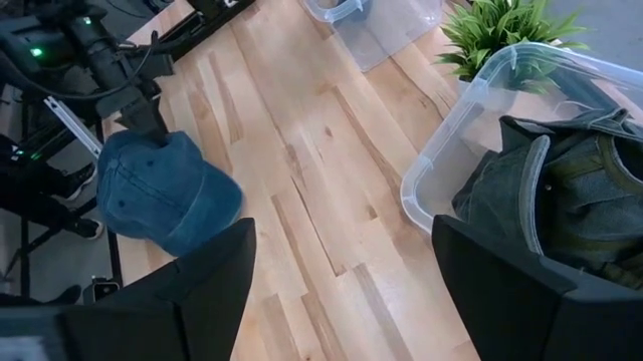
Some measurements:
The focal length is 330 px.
| the surface at (158, 142) depth estimate | 52 centimeters. |
| the surface at (223, 330) depth value | 8 centimeters. |
| dist the surface at (223, 330) to the surface at (351, 237) | 38 centimeters. |
| camera-to-surface at (74, 179) distance | 202 centimeters. |
| depth reading for the surface at (351, 237) | 45 centimeters. |
| the surface at (256, 47) depth estimate | 63 centimeters. |
